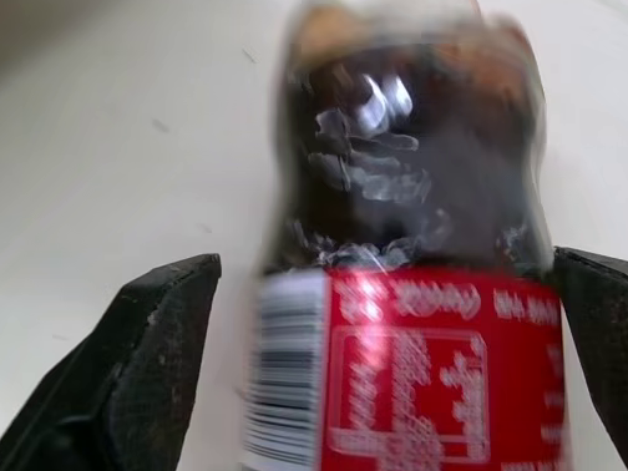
Looking at this photo, what's the depth of the bottle seen at column 423, row 335? Reply in plain English. The depth is 3.2 inches.
Give the depth of the spot at pixel column 355, row 452 relative to the camera. Reply in plain English. It's roughly 3.1 inches from the lens.
Check: the spot at pixel column 324, row 418 nearer than 1 inch to camera? no
how far is it the spot at pixel column 356, row 56 to the bottle seen at column 423, row 335
Reply in plain English. That's roughly 2.2 inches.
I'd like the distance from the camera to the spot at pixel column 275, row 455. Reply in plain English. Depth: 3.4 inches.
Could you estimate how far the spot at pixel column 489, row 248 is from the camera? Reply in plain English. Maybe 3.6 inches.
What's the depth of the spot at pixel column 496, row 223 in this frame? Reply in plain English. 3.7 inches.
what is distance between the spot at pixel column 489, row 248 and the spot at pixel column 355, row 452
Reply in plain English. I'd say 1.7 inches.
